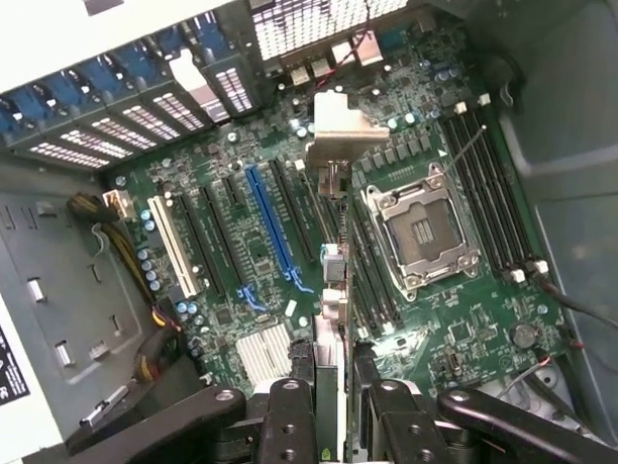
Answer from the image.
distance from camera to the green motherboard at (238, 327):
33.4 centimetres
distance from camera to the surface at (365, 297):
33.2 centimetres
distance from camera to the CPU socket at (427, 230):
33.1 centimetres
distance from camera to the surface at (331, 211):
33.0 centimetres
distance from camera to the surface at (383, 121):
33.1 centimetres
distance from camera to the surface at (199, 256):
33.0 centimetres
